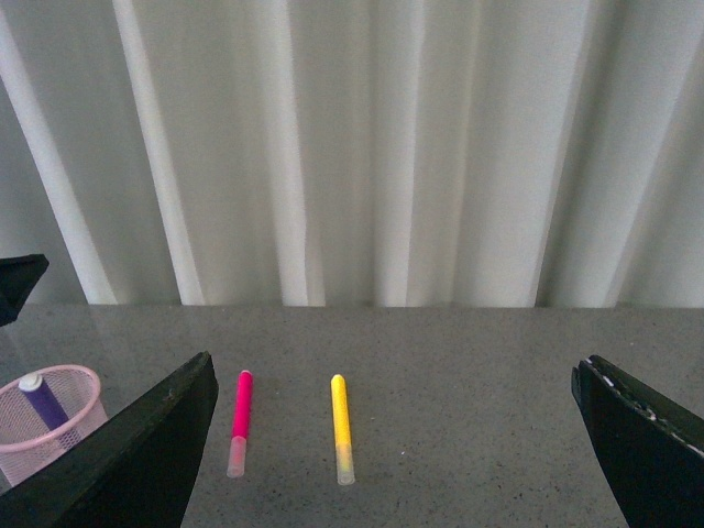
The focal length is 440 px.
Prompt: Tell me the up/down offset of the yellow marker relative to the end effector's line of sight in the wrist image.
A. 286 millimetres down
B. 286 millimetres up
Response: A

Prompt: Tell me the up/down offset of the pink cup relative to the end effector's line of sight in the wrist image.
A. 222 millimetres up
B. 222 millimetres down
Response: B

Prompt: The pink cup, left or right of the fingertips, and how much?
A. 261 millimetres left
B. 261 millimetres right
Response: A

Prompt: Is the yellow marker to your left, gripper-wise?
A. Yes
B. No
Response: A

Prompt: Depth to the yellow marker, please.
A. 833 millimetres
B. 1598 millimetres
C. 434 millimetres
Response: C

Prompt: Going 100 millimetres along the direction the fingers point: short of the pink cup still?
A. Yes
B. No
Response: A

